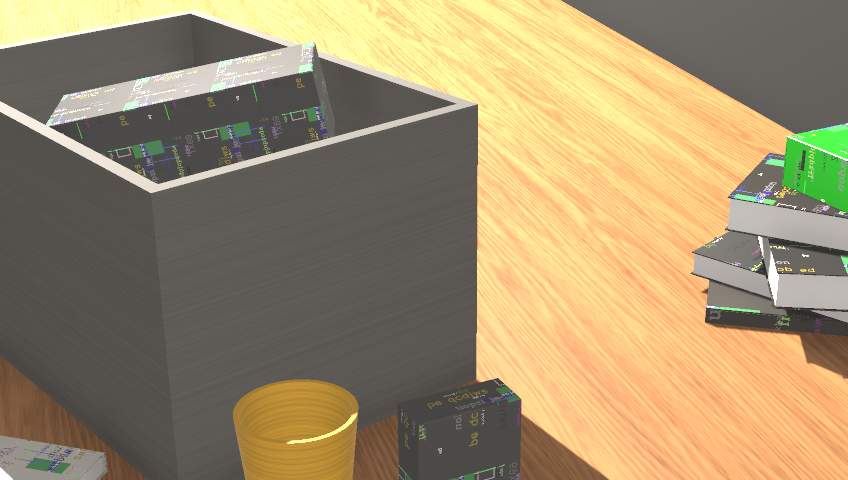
Let me check the distance from pixel [143, 281] to the box at pixel [203, 114]. Report lengths in millimeters. Leave out the unit.
167
depth of the box at pixel [203, 114]
Report lengths in millimeters. Leave out the unit.
954
Checking: how far is pixel [468, 454] from my camera right now in millimeters? Leave out the unit.
837
What's the depth to pixel [802, 122] in millimeters? Leave out the unit.
1541
Camera distance of pixel [188, 402] in millimeters? Leave out the unit.
858
Estimate the distance from the camera to pixel [626, 119]. Report lengths in millimeters. Leave out the unit.
1614
Less than 4600 millimeters from the camera: is that where pixel [17, 5] is?
yes
Who's closer to the camera, pixel [143, 281] or pixel [794, 321]?
pixel [143, 281]
